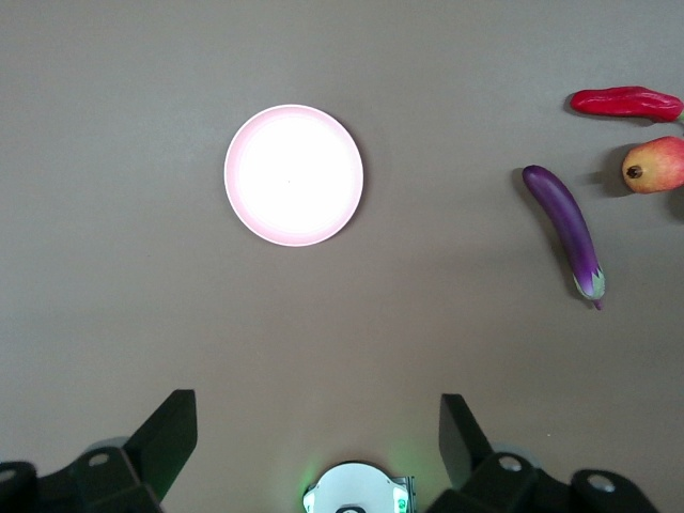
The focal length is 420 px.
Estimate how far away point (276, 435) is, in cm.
72.4
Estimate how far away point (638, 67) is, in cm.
55.8
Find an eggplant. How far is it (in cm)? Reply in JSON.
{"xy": [563, 227], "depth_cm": 58.6}
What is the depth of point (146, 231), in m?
0.639
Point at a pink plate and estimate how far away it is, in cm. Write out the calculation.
Pixel: (293, 174)
Edge pixels: (293, 105), (293, 246)
Span in pixels = 246 - 105 = 141 px
Real span: about 19.8 cm
Depth = focal length * real span / span in pixels = 420 * 19.8 / 141 = 59.0 cm
